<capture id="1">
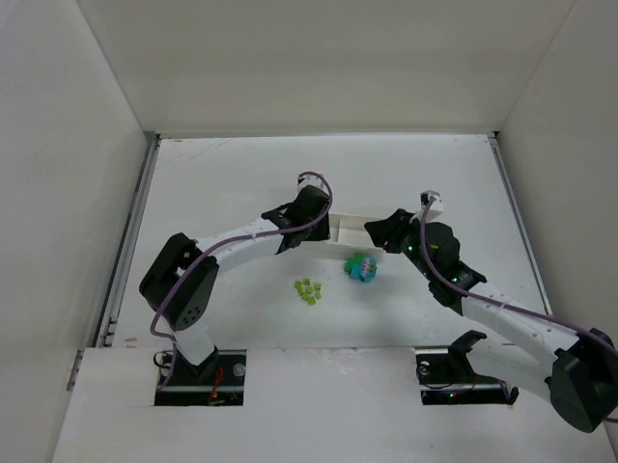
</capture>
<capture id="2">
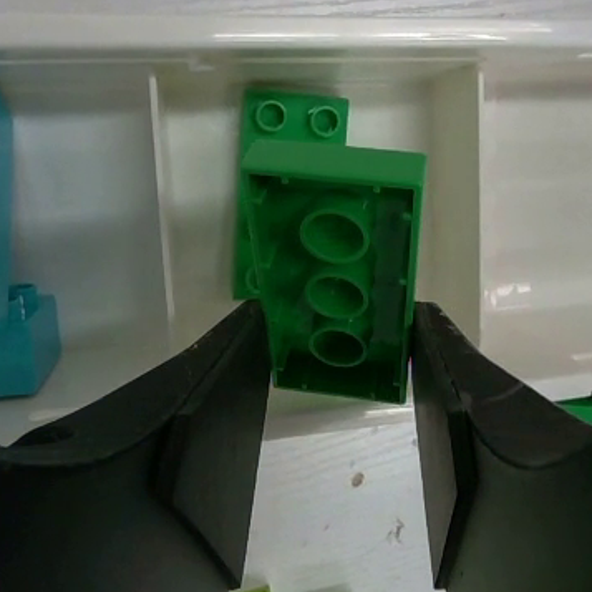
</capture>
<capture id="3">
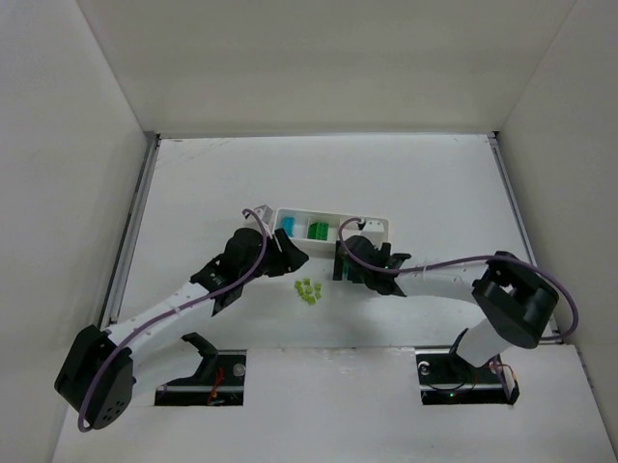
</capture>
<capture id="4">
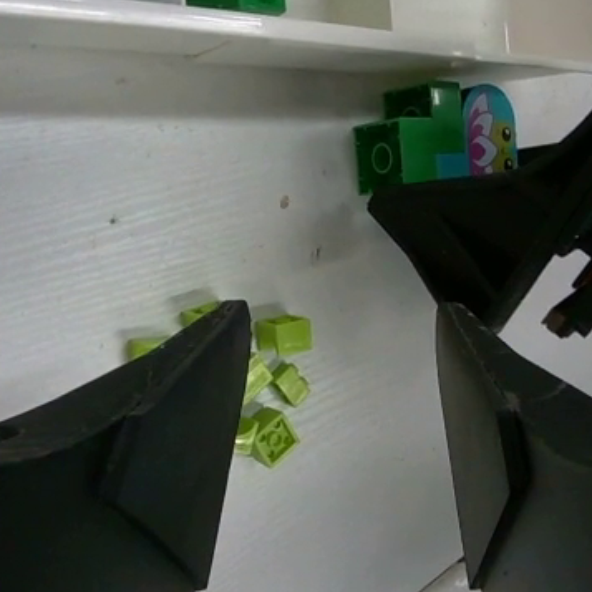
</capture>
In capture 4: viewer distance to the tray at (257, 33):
0.188 meters
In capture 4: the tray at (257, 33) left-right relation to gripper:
left
